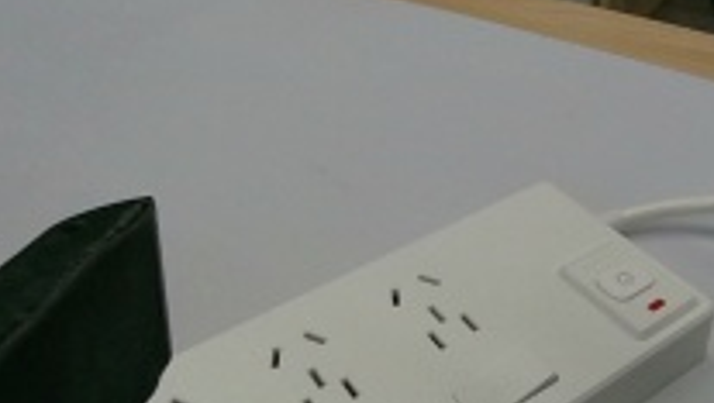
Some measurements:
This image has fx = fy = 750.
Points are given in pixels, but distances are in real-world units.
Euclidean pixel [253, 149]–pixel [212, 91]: 0.067 m
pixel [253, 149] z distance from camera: 0.366 m
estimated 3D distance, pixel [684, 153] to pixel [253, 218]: 0.198 m
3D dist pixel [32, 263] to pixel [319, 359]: 0.160 m
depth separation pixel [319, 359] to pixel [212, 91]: 0.184 m
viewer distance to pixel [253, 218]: 0.326 m
